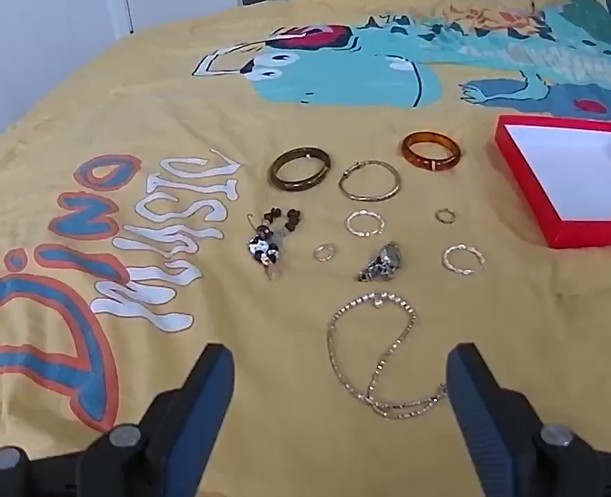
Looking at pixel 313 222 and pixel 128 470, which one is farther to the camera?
pixel 313 222

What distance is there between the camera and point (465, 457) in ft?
0.812

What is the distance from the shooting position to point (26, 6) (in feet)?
4.585

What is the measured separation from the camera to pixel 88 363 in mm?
316

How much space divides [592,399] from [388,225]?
0.839 ft

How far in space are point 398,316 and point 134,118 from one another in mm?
541

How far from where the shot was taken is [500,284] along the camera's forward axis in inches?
14.04

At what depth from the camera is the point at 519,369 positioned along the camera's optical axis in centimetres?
29.2

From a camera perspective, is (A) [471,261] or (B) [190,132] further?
(B) [190,132]

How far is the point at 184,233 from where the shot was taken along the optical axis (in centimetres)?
42.9

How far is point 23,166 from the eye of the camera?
602 millimetres

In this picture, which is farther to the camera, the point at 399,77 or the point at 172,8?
the point at 172,8

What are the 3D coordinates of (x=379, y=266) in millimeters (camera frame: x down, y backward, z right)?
(16, -388, 67)

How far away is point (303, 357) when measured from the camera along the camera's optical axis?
12.54 inches

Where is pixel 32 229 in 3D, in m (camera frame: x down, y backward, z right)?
(-0.021, -0.463, -0.342)

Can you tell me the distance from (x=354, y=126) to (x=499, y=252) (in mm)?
278

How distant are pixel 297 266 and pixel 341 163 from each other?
0.176 meters

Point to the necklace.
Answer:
(372,359)
